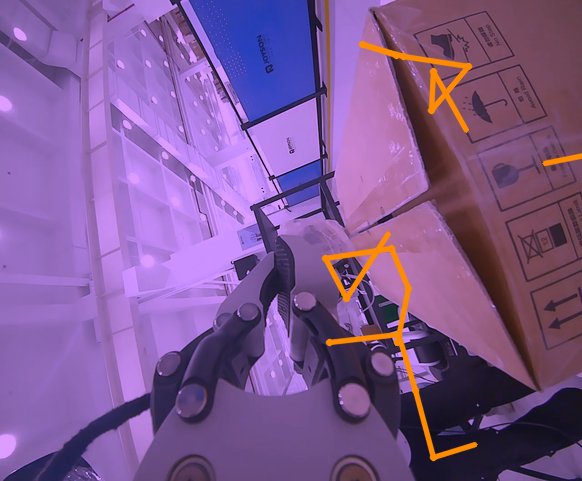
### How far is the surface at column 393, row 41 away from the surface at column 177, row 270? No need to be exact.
404 cm.

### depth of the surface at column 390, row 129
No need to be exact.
15 cm.

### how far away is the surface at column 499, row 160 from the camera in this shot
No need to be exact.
10 cm.

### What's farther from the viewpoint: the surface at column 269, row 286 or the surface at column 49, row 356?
The surface at column 49, row 356.

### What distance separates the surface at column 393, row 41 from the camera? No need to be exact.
11 cm.

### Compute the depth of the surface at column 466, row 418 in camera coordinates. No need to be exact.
70 cm.

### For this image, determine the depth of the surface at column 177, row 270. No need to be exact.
365 cm.

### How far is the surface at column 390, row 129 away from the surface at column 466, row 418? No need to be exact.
105 cm.

